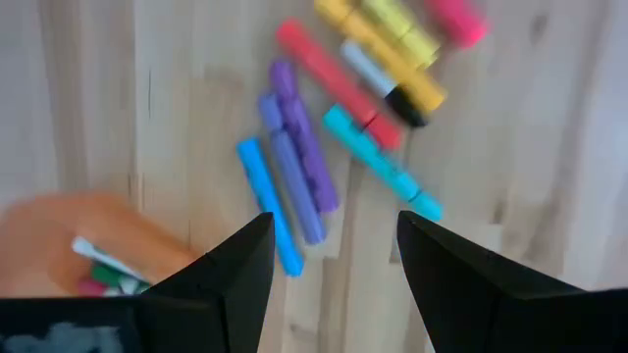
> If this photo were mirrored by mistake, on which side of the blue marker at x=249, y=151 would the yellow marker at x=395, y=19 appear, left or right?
left
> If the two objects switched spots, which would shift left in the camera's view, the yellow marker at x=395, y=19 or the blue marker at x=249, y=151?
the yellow marker
